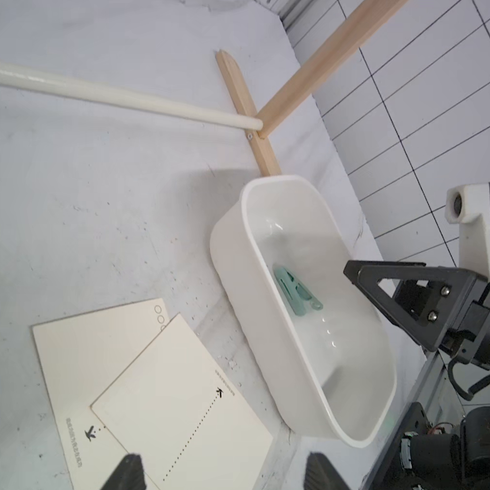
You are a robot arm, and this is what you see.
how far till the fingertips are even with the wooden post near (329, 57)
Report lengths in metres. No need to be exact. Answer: 0.35
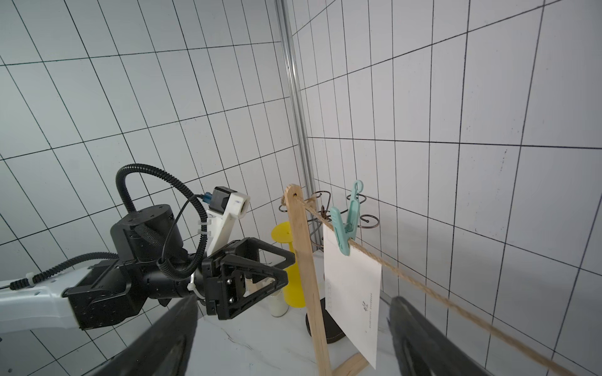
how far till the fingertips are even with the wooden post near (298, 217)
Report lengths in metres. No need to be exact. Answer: 0.23
